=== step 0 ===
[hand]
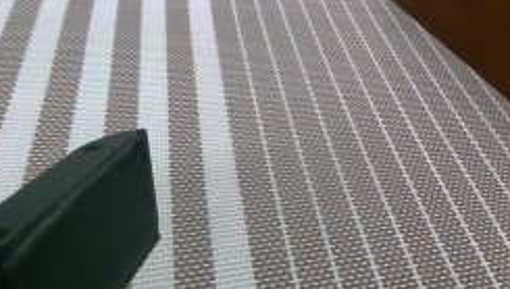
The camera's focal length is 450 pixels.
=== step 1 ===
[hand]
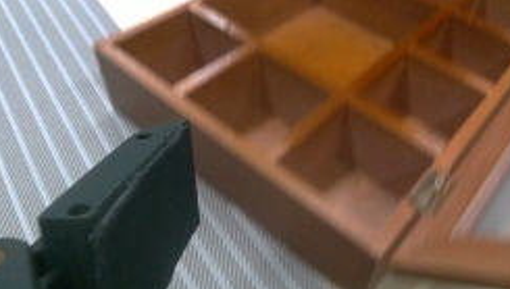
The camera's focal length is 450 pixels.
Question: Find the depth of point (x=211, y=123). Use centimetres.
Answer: The distance between the camera and point (x=211, y=123) comes out to 22.3 centimetres.

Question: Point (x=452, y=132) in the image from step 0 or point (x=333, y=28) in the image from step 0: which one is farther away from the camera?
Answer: Comparing point (x=452, y=132) in the image from step 0 with point (x=333, y=28) in the image from step 0, the object at greater depth is point (x=333, y=28) in the image from step 0.

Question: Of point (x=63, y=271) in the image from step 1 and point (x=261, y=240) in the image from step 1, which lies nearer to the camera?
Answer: Between point (x=63, y=271) in the image from step 1 and point (x=261, y=240) in the image from step 1, the one more in the foreground is point (x=63, y=271) in the image from step 1.

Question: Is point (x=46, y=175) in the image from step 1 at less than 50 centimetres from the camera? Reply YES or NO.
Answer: YES

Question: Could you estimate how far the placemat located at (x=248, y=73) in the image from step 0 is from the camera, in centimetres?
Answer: The z-distance from the camera to the placemat located at (x=248, y=73) in the image from step 0 is 20.9 centimetres.

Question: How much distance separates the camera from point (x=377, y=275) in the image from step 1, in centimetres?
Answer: In camera coordinates, point (x=377, y=275) in the image from step 1 has a depth of 19.7 centimetres.

